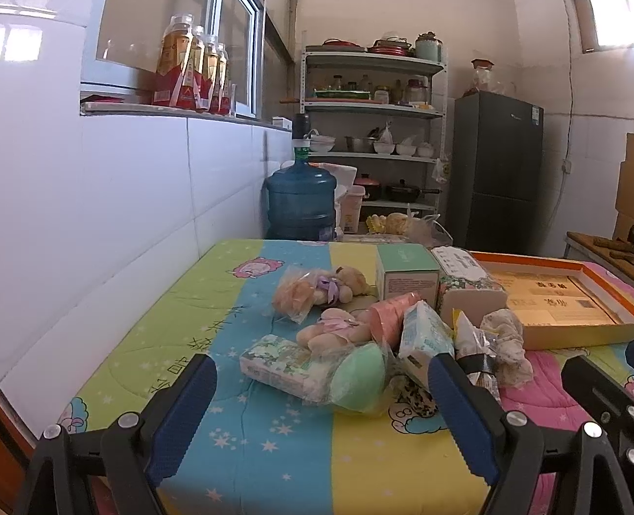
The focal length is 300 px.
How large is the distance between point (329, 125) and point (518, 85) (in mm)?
1790

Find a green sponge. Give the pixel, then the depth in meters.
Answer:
[360,381], 0.209 meters

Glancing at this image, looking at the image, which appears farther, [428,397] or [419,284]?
[419,284]

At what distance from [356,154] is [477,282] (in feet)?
5.98

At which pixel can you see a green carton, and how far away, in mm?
[407,275], 318 mm

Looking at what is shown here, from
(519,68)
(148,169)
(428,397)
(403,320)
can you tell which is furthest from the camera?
(519,68)

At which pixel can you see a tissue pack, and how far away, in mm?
(285, 363), 237 mm

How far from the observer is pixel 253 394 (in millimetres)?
238

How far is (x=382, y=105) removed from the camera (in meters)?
1.82

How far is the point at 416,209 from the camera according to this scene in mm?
2073

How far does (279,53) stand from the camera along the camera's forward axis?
5.700 feet

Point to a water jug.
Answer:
(301, 202)

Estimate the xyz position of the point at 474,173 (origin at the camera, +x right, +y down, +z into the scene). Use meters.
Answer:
(1.043, -0.575, 1.763)

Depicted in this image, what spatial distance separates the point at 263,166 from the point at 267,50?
3.373 feet

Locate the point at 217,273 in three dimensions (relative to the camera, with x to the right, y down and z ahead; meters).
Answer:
(-0.160, 0.025, 0.465)

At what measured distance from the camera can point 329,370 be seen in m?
0.23

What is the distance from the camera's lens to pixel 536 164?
64.60 inches

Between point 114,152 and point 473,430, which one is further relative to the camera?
point 114,152

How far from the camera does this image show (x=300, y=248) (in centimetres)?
56.4

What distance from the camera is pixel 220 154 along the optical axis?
634 mm

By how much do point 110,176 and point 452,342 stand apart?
402mm
